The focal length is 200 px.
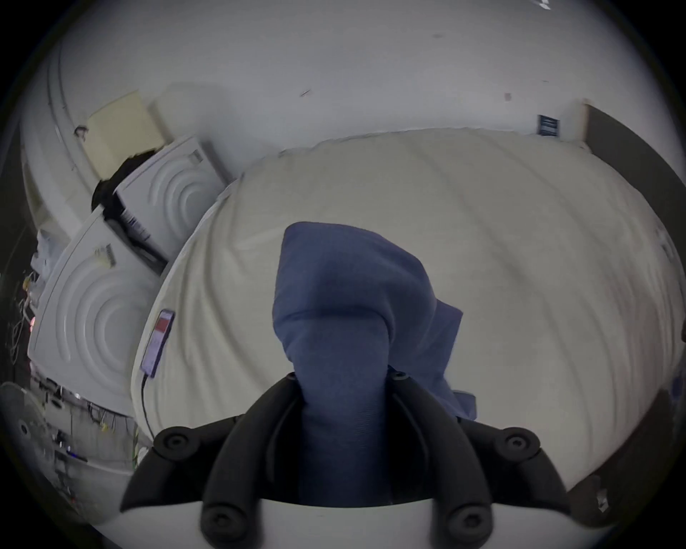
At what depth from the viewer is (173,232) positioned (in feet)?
2.123

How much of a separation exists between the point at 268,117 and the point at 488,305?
1.166 meters

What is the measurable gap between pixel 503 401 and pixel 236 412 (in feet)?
1.110

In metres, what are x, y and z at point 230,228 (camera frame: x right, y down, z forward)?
(-0.317, -0.130, 0.507)

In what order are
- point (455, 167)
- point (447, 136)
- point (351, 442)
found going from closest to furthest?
point (351, 442) → point (455, 167) → point (447, 136)

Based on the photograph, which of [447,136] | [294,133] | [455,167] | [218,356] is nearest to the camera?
[218,356]

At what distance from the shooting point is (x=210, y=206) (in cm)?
85.8

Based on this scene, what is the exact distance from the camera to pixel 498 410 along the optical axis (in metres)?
0.146

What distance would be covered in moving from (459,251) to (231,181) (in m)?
1.350

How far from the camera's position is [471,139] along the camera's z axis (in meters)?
0.538

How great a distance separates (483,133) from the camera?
1.865ft

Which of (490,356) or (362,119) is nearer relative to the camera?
(490,356)

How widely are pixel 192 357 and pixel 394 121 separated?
1131 mm

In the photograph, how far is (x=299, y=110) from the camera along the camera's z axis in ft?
2.501

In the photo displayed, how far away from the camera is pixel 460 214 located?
1.053 feet

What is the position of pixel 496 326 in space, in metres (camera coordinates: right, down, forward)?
(0.189, 0.063, 0.200)

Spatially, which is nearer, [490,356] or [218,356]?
[490,356]

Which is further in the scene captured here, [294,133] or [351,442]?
[294,133]

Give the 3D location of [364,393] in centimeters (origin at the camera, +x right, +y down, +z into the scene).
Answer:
(0.9, 5.2, 8.0)

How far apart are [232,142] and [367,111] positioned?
0.755 meters

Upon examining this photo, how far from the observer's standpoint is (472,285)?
24.1 centimetres

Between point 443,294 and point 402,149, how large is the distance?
535mm

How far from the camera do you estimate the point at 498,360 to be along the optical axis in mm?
178
